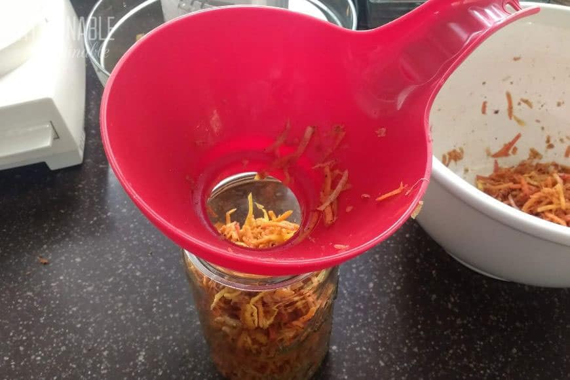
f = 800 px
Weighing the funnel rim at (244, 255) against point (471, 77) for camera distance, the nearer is the funnel rim at (244, 255).
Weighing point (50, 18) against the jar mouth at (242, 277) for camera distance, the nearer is the jar mouth at (242, 277).
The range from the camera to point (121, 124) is 39.5 cm.
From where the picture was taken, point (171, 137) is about 44.4 cm away.
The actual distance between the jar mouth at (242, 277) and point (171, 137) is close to 8.7 cm.
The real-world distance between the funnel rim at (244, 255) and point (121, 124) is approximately 9.5 cm.
